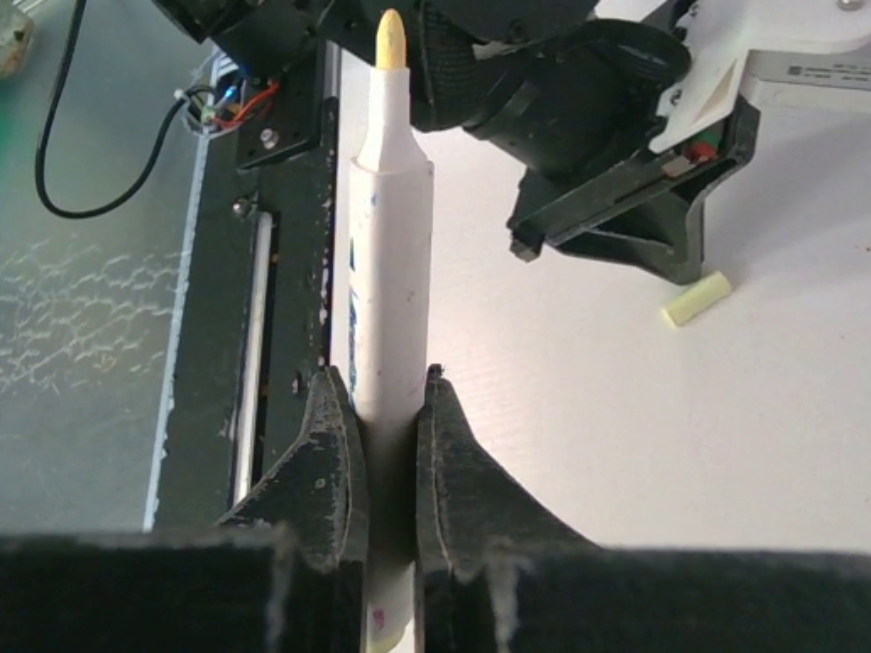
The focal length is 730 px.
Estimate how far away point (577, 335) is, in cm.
36.2
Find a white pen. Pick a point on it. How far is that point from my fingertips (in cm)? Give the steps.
Where the fingertips would meet: pixel (395, 392), depth ≈ 14.9 cm
White pen: pixel (389, 181), depth ≈ 10.1 cm
Forward = object depth − fingertip depth = 10.1 − 14.9 = -4.8 cm
Right of the fingertips ≈ 0.0 cm
Down from the fingertips ≈ -3.4 cm
Straight-line distance = √(forward² + right² + down²) = √((-4.8)² + 0.0² + (-3.4)²) = 5.9 cm
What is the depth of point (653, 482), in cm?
31.7
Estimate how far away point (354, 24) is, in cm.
23.0
